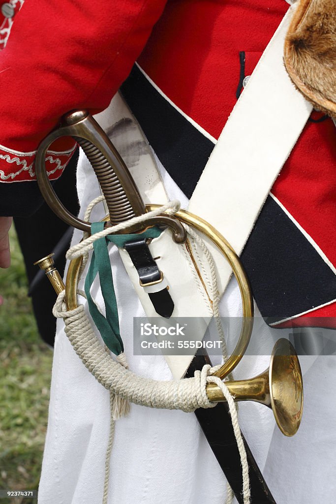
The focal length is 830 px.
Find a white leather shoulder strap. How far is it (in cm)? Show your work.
Pixel: (221, 181)
Edges: (168, 362), (291, 7)
Apparent size = sqrt((291 - 168)^2 + (362 - 7)^2) = 376 px
Real size: about 42.3 cm
Depth = focal length * real size / apparent size = 830 * 42.3 / 376 = 93.4 cm
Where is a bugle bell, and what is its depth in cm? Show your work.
Pixel: (272, 388)
Edges: (206, 391), (302, 386)
Apparent size = sqrt((302 - 206)^2 + (391 - 386)^2) = 96 px
Real size: about 10.8 cm
Depth = focal length * real size / apparent size = 830 * 10.8 / 96 = 93.4 cm
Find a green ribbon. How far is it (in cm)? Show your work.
Pixel: (107, 284)
Edges: (103, 222), (107, 347)
Apparent size = sqrt((107 - 103)^2 + (347 - 222)^2) = 125 px
Real size: about 14.6 cm
Depth = focal length * real size / apparent size = 830 * 14.6 / 125 = 96.9 cm
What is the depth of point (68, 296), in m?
1.011
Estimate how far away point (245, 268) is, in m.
0.951
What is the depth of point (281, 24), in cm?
88.5
